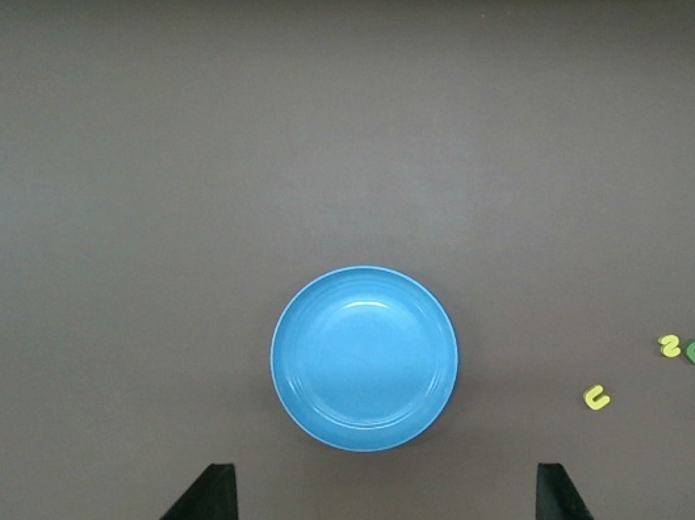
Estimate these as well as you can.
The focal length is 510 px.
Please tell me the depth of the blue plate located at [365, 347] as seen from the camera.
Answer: 0.554 meters
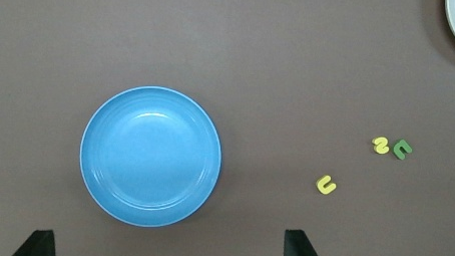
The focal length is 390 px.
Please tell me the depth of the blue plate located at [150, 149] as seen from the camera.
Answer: 0.561 meters
